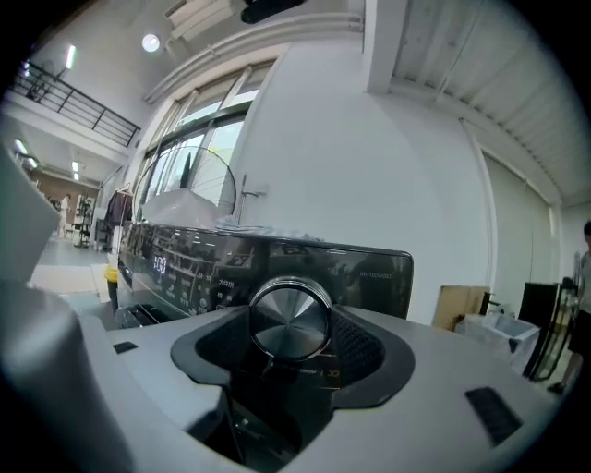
### How far off is the dial at [291, 319] from the point at [361, 203]?
89.1 cm

### Which lies at the greater depth: the panel at [186, 269] or the dial at [291, 319]?
The panel

### I want to know how far the point at [237, 178] is from the camera.
100.7 cm

### Give me the range from the camera to the point at [354, 167].
84.3 cm

### How far does the point at [285, 196] lie from the point of view of this shot?
91.9 cm

### What's the camera depth reading for the point at [271, 289]?
9.0 cm

